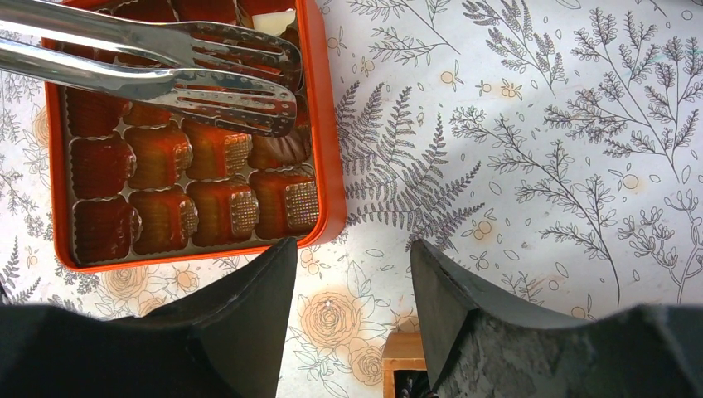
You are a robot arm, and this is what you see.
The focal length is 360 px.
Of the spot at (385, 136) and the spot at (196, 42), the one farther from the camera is the spot at (385, 136).
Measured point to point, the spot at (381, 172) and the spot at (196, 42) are 138 millimetres apart.
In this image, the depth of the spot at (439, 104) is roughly 251 millimetres.
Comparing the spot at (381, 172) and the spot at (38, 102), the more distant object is the spot at (38, 102).
